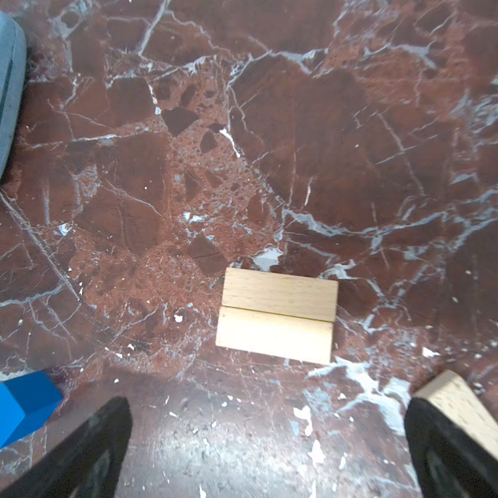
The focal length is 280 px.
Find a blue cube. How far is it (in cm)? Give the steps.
Location: (18, 408)
Edges: (2, 382), (35, 430)
Size in pixels = sqrt((35 - 2)^2 + (430 - 382)^2) = 58 px
Physical size ≈ 4.0 cm
Distance = focal length * physical size / size in pixels = 280 * 4.0 / 58 = 19.3 cm
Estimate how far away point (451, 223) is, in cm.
18.7
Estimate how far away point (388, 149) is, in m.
0.20
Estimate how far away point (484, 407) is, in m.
0.17
